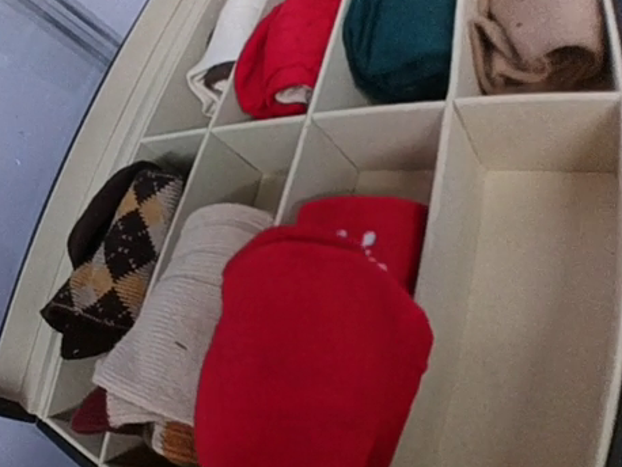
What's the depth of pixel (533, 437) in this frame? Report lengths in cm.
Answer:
13.3
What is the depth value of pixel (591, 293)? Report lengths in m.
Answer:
0.141
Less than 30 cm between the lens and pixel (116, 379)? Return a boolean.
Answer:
True
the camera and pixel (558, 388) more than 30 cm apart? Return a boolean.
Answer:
False
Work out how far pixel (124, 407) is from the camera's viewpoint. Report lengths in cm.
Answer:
14.5
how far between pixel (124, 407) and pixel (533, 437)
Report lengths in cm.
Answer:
14.1
